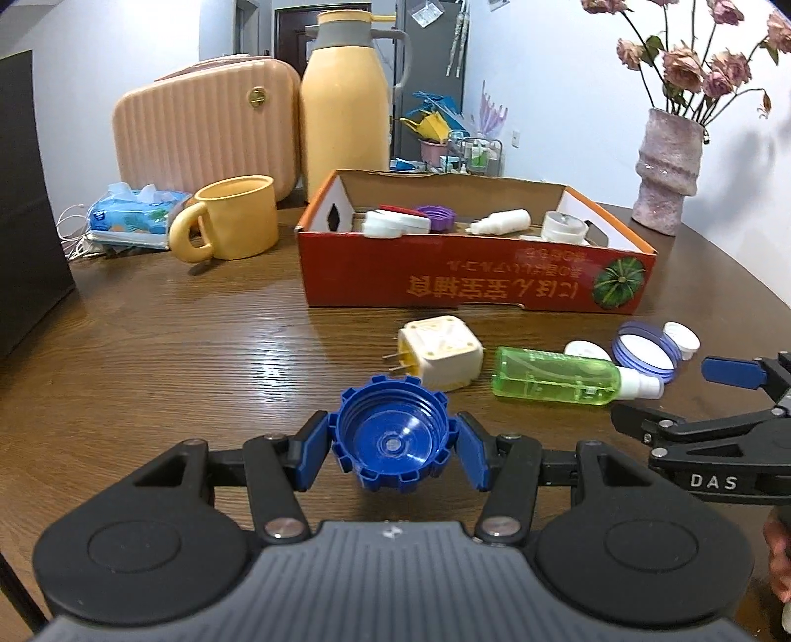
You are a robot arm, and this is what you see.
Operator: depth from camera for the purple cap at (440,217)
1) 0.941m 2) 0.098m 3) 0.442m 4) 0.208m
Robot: 3
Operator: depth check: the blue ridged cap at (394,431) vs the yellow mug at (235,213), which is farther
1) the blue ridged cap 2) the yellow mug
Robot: 2
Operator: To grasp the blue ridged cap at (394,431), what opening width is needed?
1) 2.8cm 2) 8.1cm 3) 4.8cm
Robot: 3
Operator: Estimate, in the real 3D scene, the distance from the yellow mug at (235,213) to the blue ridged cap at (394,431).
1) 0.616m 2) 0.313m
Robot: 2
